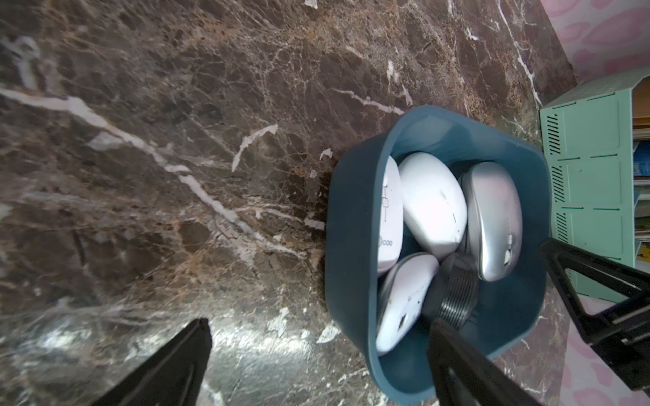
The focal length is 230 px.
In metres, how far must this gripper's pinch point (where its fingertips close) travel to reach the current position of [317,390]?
0.12

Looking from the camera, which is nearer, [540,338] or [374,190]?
[374,190]

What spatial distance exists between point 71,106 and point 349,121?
0.535 feet

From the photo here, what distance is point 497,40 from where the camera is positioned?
0.992 ft

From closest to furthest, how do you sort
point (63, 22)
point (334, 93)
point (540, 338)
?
point (63, 22) < point (334, 93) < point (540, 338)

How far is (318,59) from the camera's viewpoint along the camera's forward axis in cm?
17.0

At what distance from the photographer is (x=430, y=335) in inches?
3.75

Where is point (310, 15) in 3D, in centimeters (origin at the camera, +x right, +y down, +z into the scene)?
(-0.5, -12.8, 16.6)

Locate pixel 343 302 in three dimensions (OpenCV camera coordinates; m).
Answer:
(0.016, 0.058, 0.141)

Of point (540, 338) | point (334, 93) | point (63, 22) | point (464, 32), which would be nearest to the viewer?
point (63, 22)

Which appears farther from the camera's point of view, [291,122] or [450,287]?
[450,287]

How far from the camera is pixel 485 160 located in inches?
8.87

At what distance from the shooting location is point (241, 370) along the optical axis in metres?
0.15

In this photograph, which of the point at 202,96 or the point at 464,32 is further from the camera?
the point at 464,32

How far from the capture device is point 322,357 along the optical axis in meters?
0.18

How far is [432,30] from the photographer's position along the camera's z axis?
235 mm

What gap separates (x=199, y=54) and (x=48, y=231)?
4.37 inches

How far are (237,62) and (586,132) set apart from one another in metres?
0.48

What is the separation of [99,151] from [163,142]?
27 mm

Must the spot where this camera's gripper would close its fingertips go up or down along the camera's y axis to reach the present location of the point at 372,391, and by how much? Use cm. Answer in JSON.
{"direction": "down", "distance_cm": 10.8}

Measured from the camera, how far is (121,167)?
116 millimetres

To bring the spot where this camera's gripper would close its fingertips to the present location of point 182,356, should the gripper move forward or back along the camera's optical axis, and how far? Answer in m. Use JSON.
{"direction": "back", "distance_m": 0.021}

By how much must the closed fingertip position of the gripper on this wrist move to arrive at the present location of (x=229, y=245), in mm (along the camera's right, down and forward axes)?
(-55, -25, 47)

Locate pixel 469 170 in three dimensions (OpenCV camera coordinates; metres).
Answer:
(0.149, -0.030, 0.223)

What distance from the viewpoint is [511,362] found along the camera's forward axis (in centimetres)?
34.0

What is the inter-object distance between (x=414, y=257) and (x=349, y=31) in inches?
7.01

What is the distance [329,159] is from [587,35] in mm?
594
